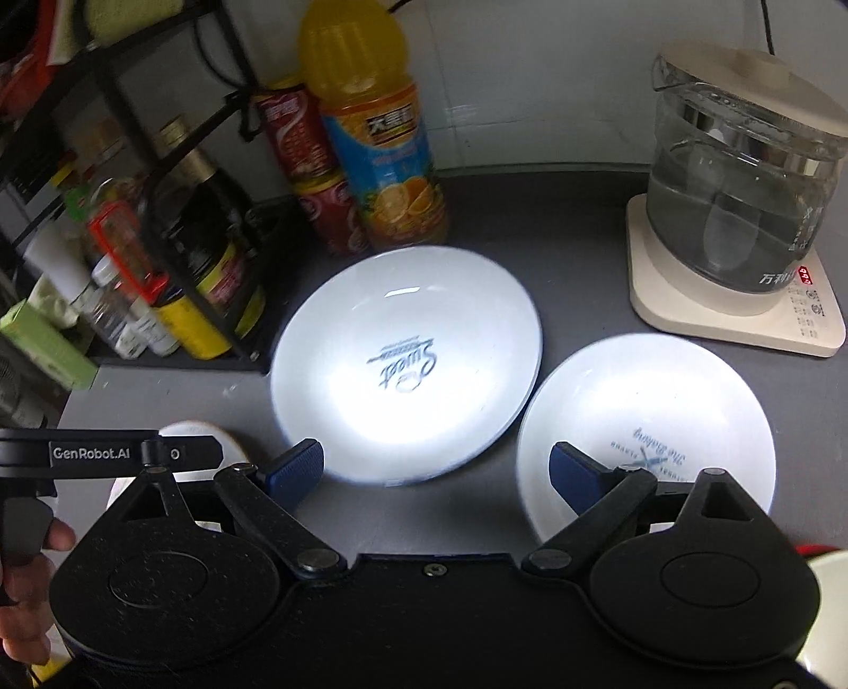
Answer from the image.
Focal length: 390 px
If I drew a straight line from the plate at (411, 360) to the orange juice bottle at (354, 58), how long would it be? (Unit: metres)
~0.230 m
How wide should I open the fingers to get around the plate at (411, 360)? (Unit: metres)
~0.196 m
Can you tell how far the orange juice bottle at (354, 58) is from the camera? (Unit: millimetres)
~213 mm
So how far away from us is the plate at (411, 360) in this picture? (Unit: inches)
~12.0 in
